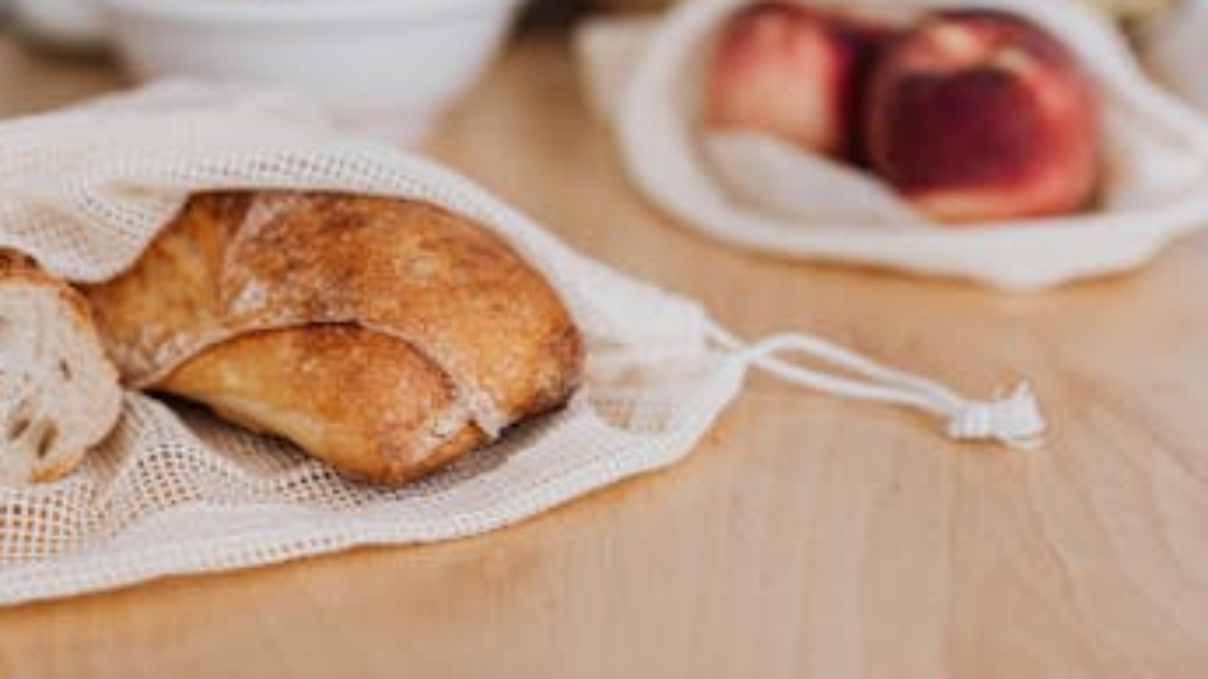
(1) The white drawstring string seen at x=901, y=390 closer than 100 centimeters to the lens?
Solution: Yes
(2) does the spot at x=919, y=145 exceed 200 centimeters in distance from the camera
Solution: No
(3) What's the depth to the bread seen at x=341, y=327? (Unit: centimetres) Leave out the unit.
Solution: 75.5
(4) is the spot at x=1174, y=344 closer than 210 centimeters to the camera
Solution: Yes
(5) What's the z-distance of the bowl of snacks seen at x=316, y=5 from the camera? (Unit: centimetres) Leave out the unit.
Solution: 94.5
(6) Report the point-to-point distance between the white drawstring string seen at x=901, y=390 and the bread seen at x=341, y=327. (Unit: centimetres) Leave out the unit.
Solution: 17.7
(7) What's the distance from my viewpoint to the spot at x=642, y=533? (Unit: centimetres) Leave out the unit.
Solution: 73.2
